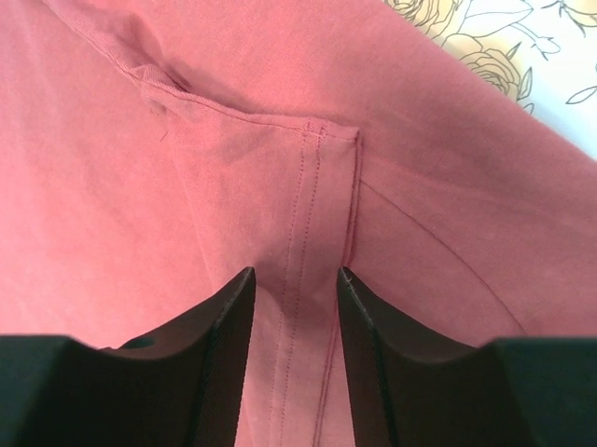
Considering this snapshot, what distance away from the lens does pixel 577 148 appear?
11.5 cm

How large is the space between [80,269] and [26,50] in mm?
123

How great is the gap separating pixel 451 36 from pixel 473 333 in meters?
0.109

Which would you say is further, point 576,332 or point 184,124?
point 184,124

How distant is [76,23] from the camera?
0.556 ft

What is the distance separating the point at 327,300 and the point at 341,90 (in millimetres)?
85

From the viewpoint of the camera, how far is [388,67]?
128 millimetres

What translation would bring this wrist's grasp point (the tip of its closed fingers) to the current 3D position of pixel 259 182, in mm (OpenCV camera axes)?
(-15, -38, 4)

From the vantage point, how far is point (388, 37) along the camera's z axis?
0.416 ft

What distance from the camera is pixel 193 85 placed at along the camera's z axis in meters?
0.159

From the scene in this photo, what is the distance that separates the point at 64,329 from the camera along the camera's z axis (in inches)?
9.21

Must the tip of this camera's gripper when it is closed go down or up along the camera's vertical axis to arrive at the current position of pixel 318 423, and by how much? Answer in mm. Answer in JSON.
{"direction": "down", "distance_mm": 75}

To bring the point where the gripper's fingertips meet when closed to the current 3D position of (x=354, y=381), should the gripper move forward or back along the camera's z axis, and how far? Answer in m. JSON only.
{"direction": "back", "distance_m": 0.048}

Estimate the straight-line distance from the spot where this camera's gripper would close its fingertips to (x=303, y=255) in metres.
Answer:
0.009

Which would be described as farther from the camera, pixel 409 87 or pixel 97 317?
pixel 97 317

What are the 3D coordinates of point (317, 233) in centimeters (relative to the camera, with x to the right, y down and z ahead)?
(0.8, 0.2, 14.9)

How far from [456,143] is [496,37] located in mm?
38

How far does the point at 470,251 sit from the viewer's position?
0.133 meters

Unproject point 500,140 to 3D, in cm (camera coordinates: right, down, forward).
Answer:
(6.6, -2.9, 11.9)

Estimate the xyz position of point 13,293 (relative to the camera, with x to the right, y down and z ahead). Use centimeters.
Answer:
(-19.5, 4.5, 24.7)

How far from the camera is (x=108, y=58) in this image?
16.3cm

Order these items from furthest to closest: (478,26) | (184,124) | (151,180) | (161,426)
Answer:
1. (151,180)
2. (184,124)
3. (478,26)
4. (161,426)

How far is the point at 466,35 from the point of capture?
0.411ft

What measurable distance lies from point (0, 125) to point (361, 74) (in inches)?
8.55

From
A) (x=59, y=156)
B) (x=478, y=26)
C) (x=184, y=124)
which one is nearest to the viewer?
(x=478, y=26)

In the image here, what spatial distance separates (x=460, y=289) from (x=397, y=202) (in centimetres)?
4.0

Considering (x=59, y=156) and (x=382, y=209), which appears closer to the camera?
(x=382, y=209)
